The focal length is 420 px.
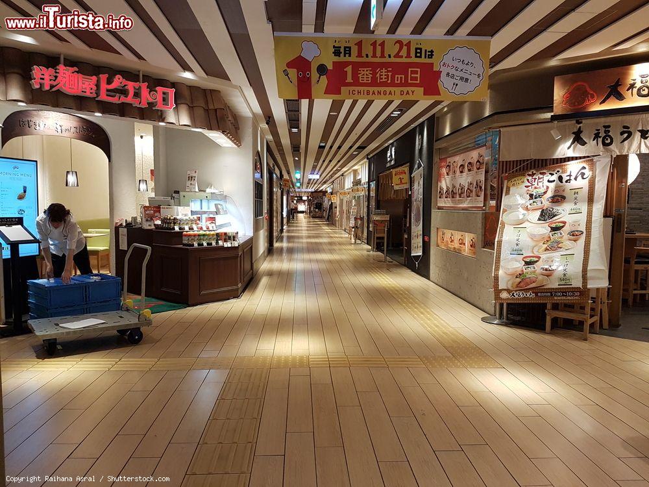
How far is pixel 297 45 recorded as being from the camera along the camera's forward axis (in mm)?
3934

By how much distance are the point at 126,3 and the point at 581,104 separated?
200 inches

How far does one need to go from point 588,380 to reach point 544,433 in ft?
4.17

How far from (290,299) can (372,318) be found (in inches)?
67.0

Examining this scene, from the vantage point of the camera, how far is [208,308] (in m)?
6.32

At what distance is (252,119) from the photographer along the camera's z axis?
8.55 metres

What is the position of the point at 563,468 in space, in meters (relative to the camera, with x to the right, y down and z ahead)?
(1.45, 1.36, 2.55)

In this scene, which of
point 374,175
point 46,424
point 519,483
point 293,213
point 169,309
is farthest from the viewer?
point 293,213

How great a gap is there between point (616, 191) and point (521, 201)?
1.23 m

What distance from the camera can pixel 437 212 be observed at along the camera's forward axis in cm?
839

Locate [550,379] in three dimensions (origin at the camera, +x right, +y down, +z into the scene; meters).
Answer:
(2.07, 1.25, 3.85)

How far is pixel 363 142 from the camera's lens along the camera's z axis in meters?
12.3

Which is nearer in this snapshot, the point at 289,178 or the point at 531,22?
the point at 531,22

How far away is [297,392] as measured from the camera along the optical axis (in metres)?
3.52

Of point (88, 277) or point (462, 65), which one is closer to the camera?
point (462, 65)

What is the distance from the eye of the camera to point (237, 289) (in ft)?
23.0

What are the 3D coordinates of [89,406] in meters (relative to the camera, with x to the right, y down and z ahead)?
(-1.80, 1.25, 3.23)

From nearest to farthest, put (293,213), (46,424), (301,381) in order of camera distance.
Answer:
(46,424)
(301,381)
(293,213)

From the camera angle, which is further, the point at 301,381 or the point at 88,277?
the point at 88,277

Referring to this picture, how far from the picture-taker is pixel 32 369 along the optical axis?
392cm

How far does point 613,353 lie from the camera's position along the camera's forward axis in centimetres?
460

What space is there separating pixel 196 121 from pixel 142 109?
808 millimetres

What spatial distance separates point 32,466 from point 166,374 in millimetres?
1384
